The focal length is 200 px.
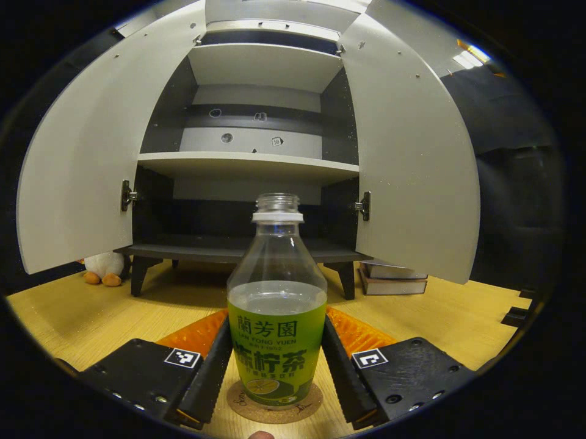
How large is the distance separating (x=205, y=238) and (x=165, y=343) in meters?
0.43

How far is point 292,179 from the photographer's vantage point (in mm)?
503

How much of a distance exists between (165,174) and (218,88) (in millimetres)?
428

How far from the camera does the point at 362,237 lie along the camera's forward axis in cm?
37.0

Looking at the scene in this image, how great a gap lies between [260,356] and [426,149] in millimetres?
313

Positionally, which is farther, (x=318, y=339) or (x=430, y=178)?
(x=430, y=178)

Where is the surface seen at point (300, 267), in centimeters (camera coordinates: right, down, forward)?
(0.4, 2.9, 10.2)

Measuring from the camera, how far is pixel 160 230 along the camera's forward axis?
420mm

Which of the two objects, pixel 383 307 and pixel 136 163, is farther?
pixel 383 307

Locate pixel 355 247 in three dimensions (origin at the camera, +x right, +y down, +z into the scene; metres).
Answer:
(0.130, 0.065, 0.393)

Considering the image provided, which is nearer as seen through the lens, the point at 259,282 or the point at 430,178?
the point at 259,282

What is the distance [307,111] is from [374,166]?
43.4 centimetres

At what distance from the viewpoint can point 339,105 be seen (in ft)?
1.52

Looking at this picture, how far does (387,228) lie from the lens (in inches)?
11.82

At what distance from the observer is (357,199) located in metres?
0.39

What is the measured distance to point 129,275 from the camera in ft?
1.20

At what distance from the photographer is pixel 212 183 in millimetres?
529

